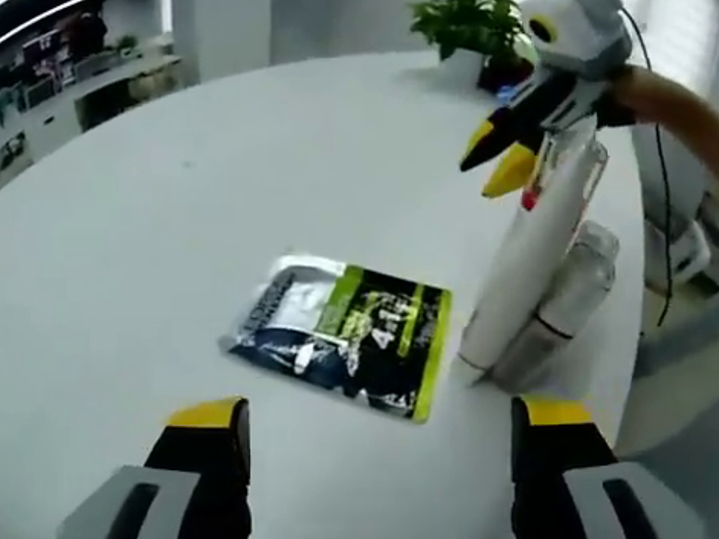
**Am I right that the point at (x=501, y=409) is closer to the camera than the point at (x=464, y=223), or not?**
yep

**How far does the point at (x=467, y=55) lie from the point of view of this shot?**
75.4 cm

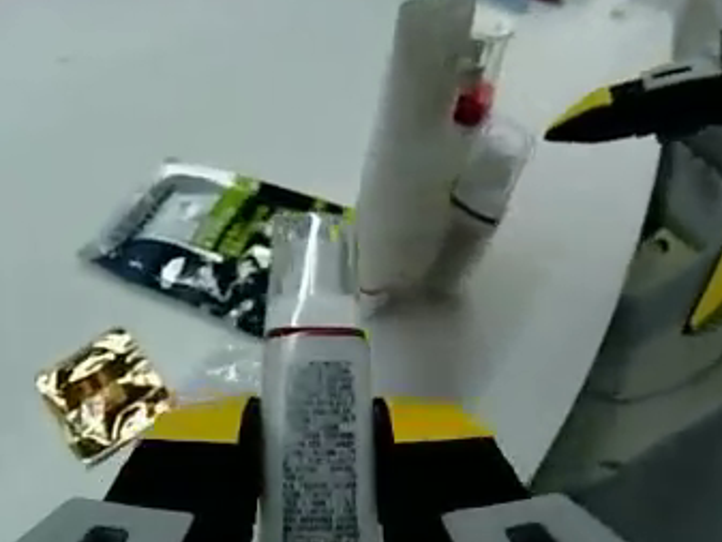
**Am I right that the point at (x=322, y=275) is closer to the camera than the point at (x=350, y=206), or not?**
yep

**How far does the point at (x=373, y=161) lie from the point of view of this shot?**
17.8 cm

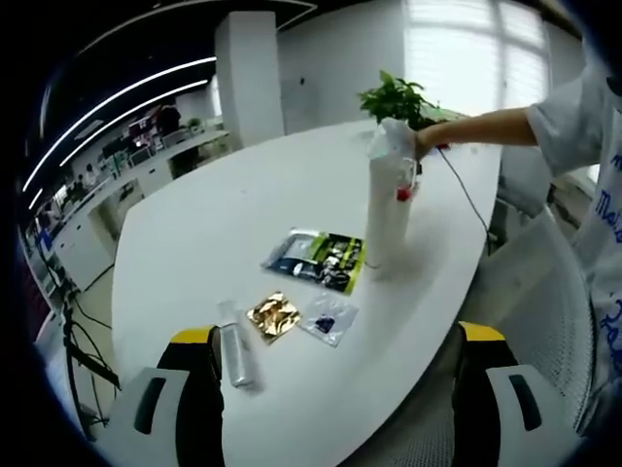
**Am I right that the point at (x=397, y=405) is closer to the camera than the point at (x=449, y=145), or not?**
yep

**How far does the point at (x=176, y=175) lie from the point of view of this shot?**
188.6 cm

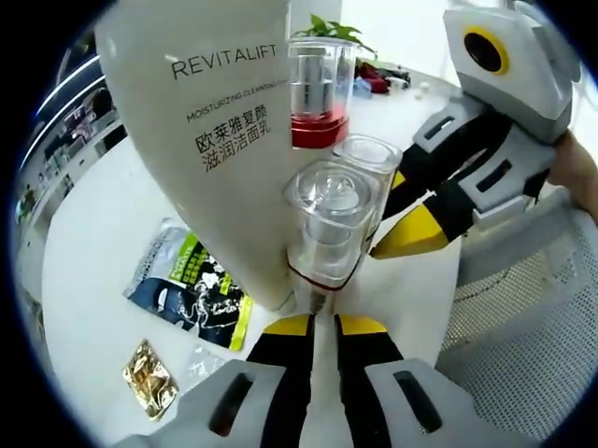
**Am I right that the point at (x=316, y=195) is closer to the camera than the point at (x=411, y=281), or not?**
yep

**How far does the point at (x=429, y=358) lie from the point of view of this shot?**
12.3 cm

